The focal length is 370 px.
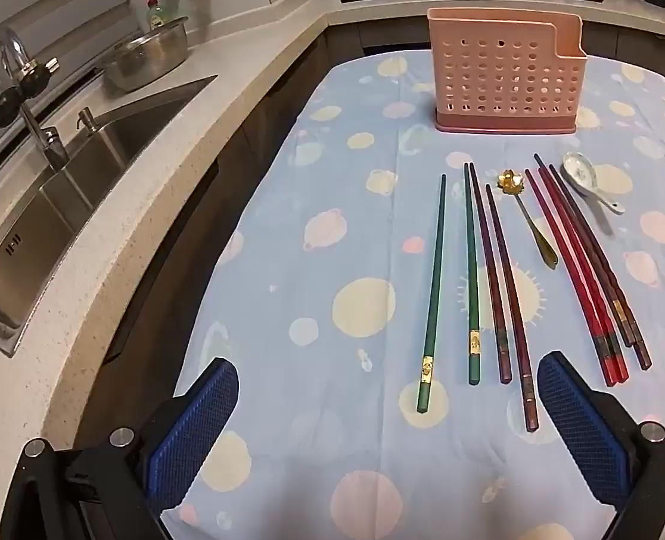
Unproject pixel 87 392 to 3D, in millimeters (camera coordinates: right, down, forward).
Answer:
(-225, 111, 265)

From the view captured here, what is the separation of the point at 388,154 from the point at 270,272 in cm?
19.1

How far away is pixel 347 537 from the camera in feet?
0.607

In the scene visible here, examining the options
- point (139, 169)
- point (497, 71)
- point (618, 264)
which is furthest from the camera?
point (139, 169)

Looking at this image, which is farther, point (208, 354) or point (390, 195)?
point (390, 195)

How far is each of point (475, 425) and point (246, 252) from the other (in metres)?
0.259

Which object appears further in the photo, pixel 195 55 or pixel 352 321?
pixel 195 55

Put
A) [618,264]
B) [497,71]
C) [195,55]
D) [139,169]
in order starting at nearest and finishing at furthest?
[618,264], [497,71], [139,169], [195,55]

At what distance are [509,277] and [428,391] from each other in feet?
0.373

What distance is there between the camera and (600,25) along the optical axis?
587 millimetres

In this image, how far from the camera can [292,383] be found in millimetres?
262

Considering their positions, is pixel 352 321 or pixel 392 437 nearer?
pixel 392 437

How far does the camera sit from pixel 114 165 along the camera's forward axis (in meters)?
0.730

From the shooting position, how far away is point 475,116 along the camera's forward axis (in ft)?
1.252

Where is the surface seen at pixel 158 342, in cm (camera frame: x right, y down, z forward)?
(-19.5, 8.1, 36.9)

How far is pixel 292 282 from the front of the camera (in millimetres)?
321

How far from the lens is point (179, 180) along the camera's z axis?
0.393m

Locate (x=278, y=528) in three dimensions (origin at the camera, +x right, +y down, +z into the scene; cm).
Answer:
(-4.2, 17.1, 19.7)

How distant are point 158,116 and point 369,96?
0.441m

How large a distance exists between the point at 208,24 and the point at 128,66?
11.87 inches

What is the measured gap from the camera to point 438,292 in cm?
27.7

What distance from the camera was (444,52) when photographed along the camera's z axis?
33.1 centimetres

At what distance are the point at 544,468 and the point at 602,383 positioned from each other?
0.245ft
